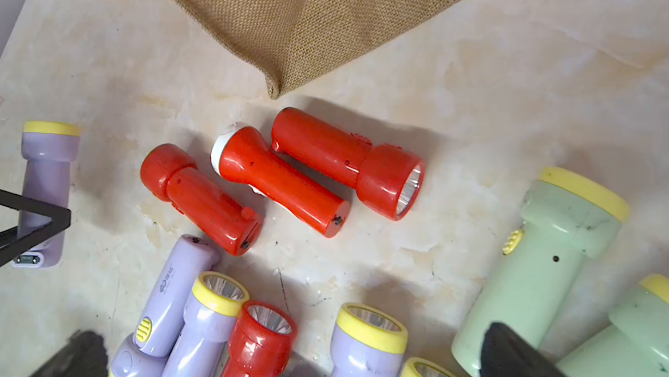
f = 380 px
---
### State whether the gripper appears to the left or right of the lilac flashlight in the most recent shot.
Right

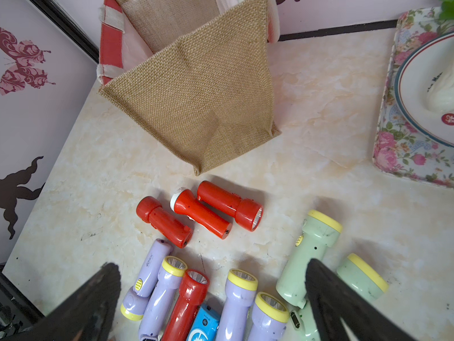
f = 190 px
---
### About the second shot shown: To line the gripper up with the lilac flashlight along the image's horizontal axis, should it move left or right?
Left

